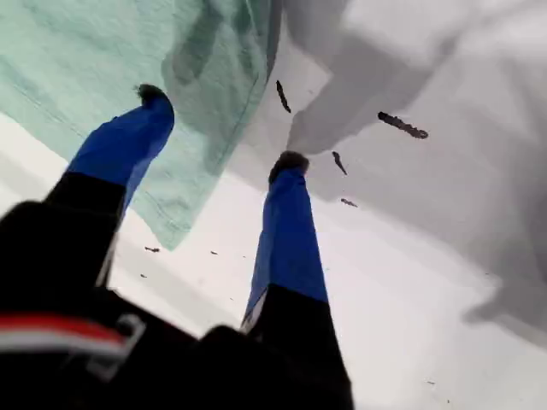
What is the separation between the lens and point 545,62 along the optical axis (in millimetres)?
112
